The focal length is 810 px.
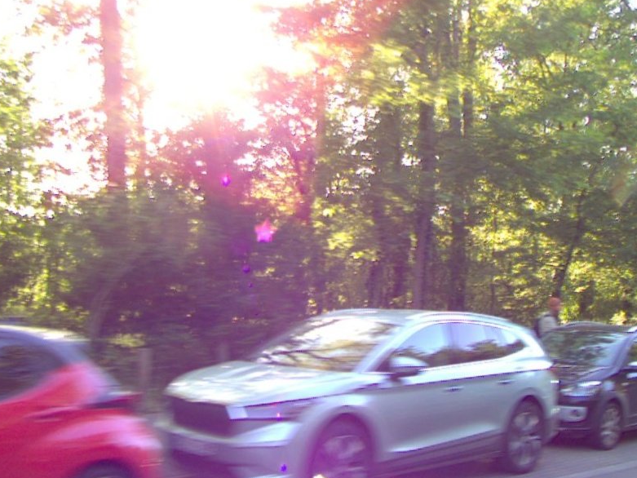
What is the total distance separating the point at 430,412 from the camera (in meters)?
7.20

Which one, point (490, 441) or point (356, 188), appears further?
point (356, 188)

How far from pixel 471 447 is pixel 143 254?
611 centimetres

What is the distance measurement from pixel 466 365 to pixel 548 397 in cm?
145

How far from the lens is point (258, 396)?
6.22 metres

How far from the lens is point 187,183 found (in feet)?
45.9

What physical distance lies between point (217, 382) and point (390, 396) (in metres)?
1.46

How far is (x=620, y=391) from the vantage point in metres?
10.2

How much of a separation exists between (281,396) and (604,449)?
5.38 meters

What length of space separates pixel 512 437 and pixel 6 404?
5282 millimetres

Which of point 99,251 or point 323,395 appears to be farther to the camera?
point 99,251

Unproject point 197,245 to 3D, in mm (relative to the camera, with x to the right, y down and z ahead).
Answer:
(-1772, 90, 11760)

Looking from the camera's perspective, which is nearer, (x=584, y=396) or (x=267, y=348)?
(x=267, y=348)

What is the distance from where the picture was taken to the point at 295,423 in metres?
6.17

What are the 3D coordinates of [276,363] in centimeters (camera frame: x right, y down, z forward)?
(-37, 105, 701)

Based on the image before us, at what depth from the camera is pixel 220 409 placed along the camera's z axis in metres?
6.28

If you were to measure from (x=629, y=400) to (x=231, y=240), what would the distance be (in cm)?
605

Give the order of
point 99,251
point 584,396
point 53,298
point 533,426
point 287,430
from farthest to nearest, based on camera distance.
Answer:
point 53,298 > point 99,251 > point 584,396 > point 533,426 > point 287,430

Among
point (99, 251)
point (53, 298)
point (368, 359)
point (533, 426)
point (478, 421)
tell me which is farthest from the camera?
point (53, 298)

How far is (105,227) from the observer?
38.4 ft

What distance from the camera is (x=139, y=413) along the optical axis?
5286 millimetres

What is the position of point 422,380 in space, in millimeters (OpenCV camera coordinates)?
(910, 1206, 7177)

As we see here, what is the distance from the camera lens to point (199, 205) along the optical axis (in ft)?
43.3
